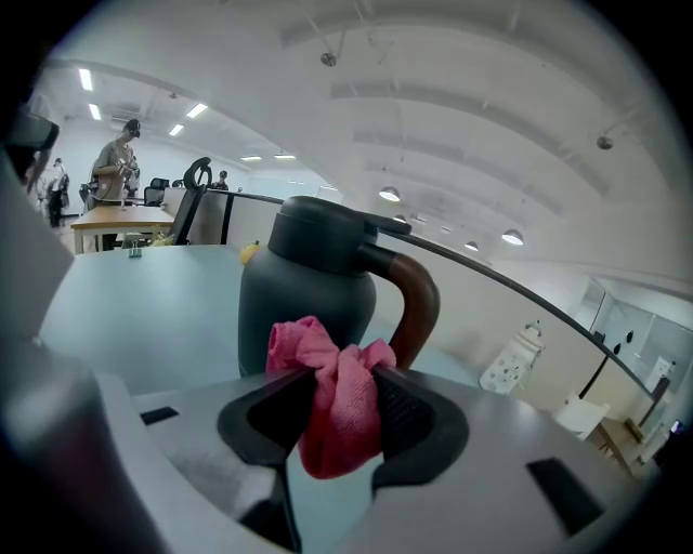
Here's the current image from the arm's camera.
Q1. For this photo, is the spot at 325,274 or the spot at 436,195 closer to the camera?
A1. the spot at 325,274

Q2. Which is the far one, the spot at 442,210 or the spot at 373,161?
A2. the spot at 442,210

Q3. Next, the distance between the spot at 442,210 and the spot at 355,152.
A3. 10.9 feet

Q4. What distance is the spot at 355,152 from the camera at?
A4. 11.8 feet

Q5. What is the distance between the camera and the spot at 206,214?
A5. 2.4 feet

